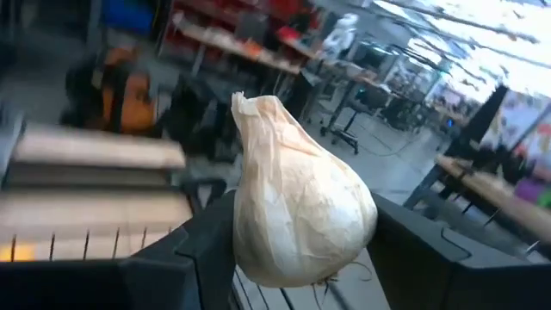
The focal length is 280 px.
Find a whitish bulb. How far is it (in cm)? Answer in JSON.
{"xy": [297, 207], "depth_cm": 8.2}
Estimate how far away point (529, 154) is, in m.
2.56
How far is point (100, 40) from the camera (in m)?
2.98
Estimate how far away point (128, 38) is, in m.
3.20
